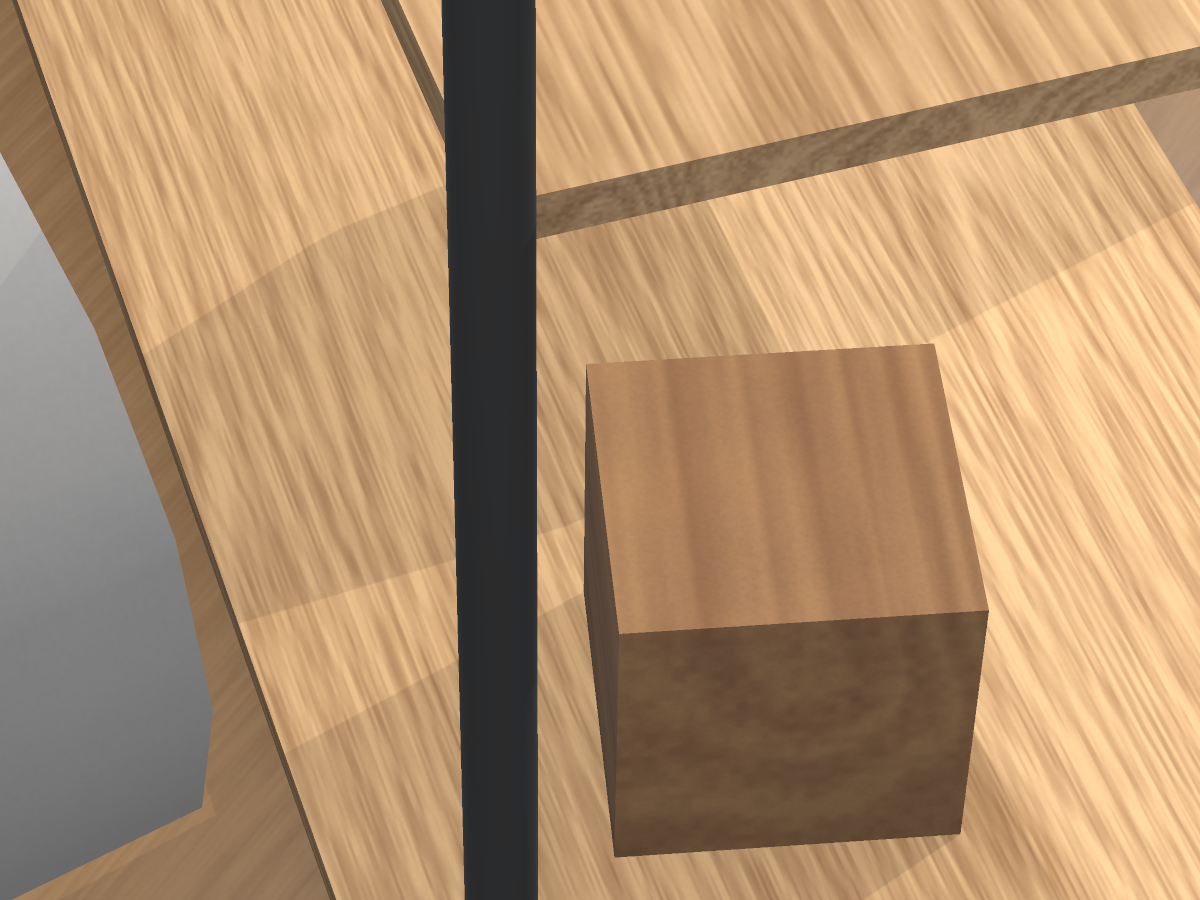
Which object lies further away from the lens, the cube at x=780, y=599 or the surface at x=24, y=165? -> the surface at x=24, y=165
What distance separates the surface at x=666, y=797 from the camera? No need to be exact. -> 60 cm
Give me the range from the camera to the surface at x=891, y=793. No need to be exact. -> 61 cm
Which is at a greater distance from the camera, the surface at x=604, y=422 or the surface at x=3, y=180? -> the surface at x=604, y=422
I want to know how far the surface at x=913, y=577 is from the camera. No need to be exact. -> 58 cm
How far is the cube at x=780, y=599 to the surface at x=24, y=165? No need to be exact. -> 21 cm
What's the as-the-crow-flies distance from the surface at x=3, y=180 to the surface at x=891, y=793? No need to be exact. -> 25 cm
